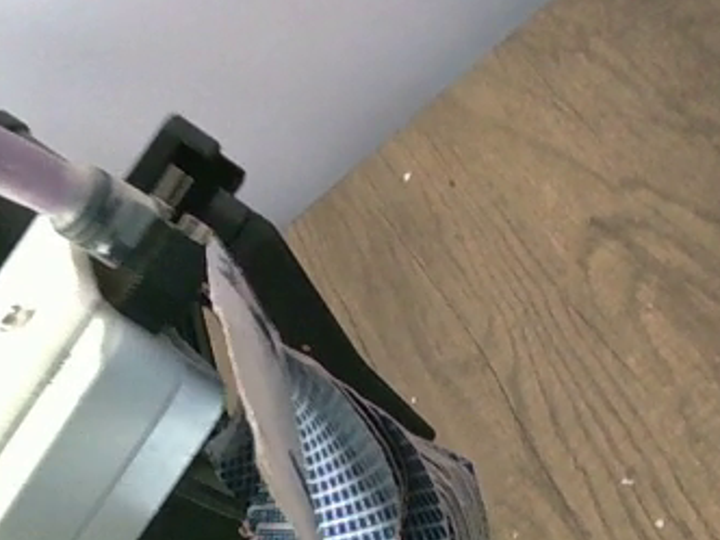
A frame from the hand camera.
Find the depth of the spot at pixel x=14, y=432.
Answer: Depth: 12.3 centimetres.
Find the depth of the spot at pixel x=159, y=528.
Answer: Depth: 19.2 centimetres.
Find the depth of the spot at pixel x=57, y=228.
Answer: Depth: 13.0 centimetres.
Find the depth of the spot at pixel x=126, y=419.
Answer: Depth: 12.6 centimetres.
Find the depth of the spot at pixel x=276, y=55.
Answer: Depth: 68.4 centimetres.
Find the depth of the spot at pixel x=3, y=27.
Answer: Depth: 61.0 centimetres.
